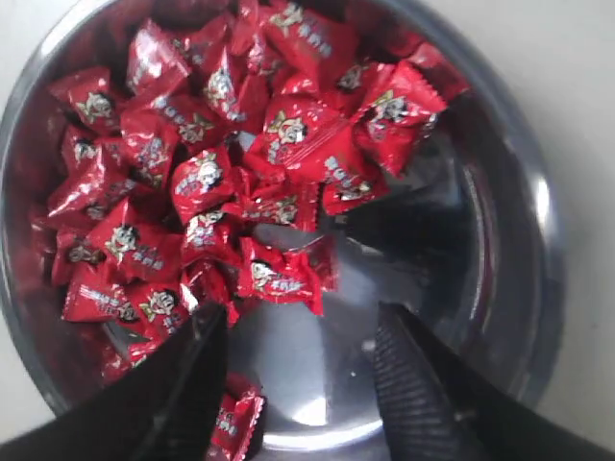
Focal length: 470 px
### Would a small move of the gripper to the camera's right take it farther from the candy at (139, 249)?
(A) no (B) yes
(B)

### Of the two upright gridlines in a rule-of-thirds overlay, which one, right or left, is more distant from the candy at (139, 249)?
(A) left (B) right
(B)

